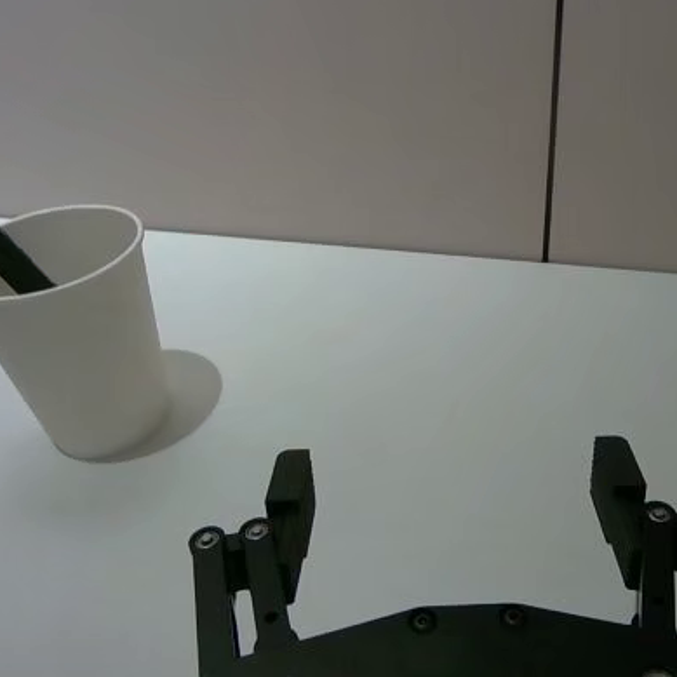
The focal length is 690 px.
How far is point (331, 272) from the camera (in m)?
0.507
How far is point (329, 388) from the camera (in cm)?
40.5
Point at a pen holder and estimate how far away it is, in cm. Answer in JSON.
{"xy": [79, 348], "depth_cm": 31.8}
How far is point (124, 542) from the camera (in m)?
0.321
